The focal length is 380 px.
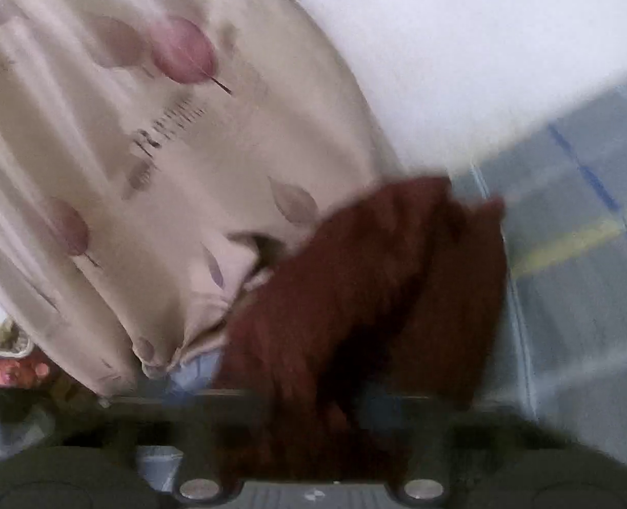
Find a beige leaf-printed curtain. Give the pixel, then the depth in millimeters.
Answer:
[113, 151], 619 millimeters

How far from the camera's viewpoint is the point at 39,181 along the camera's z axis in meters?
0.570

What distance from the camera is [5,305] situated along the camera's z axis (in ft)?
3.499

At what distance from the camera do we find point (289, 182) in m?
0.535

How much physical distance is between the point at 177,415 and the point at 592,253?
0.252 metres

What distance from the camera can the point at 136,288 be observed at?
69.2 centimetres

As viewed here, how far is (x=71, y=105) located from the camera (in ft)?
1.892

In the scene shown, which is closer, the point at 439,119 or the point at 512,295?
the point at 512,295

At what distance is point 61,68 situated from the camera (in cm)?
51.7

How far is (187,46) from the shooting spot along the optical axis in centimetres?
44.4

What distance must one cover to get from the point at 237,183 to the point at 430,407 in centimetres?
48.2

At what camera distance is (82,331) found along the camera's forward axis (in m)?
0.805

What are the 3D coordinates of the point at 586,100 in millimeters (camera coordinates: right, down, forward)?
(301, -182, 323)

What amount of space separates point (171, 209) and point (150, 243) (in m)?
0.099

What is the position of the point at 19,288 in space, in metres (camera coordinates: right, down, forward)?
(-1.057, 0.092, 1.075)

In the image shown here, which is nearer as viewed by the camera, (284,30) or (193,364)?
(284,30)

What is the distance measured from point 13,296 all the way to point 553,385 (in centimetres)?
152.0

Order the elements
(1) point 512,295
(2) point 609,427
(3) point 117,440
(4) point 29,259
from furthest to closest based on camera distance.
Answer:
(4) point 29,259
(1) point 512,295
(2) point 609,427
(3) point 117,440
